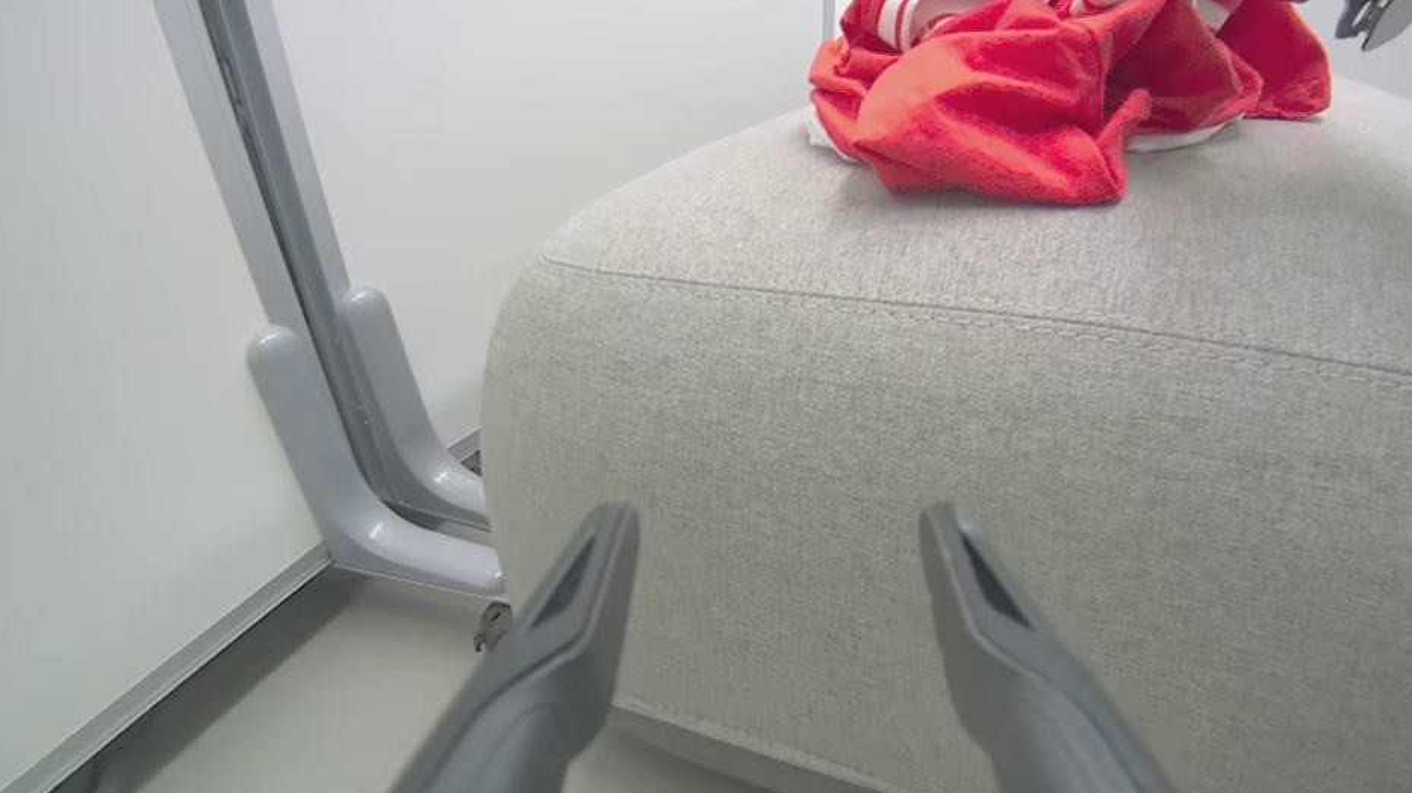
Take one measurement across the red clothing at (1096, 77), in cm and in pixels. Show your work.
True size ≈ 24.0 cm
Edges: (810, 77), (1329, 77)
Size in the image = 1329 - 810 = 519 px
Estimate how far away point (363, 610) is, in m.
0.589
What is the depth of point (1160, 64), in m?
0.299
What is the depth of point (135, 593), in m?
0.418
